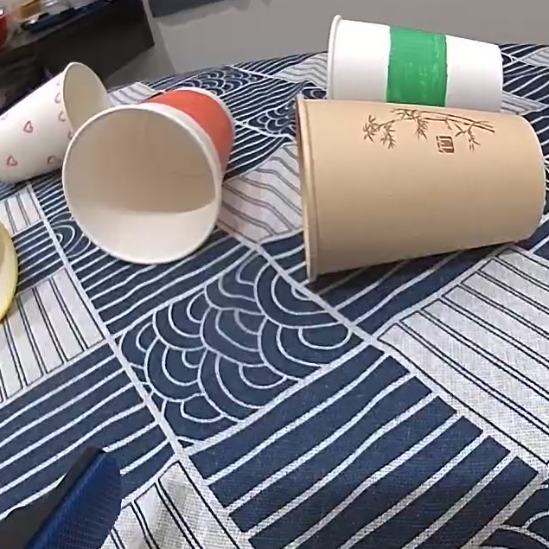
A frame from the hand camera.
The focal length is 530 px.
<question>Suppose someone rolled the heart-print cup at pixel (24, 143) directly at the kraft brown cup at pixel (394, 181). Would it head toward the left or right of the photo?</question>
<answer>right</answer>
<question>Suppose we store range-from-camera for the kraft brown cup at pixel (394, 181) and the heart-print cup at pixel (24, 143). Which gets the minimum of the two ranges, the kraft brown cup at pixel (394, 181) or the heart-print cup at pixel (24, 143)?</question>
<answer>the kraft brown cup</answer>
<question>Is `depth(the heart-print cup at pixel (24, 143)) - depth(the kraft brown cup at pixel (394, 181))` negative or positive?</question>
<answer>positive</answer>
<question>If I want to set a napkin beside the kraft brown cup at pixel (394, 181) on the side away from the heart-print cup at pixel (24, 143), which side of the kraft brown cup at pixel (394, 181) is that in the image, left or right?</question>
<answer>right</answer>
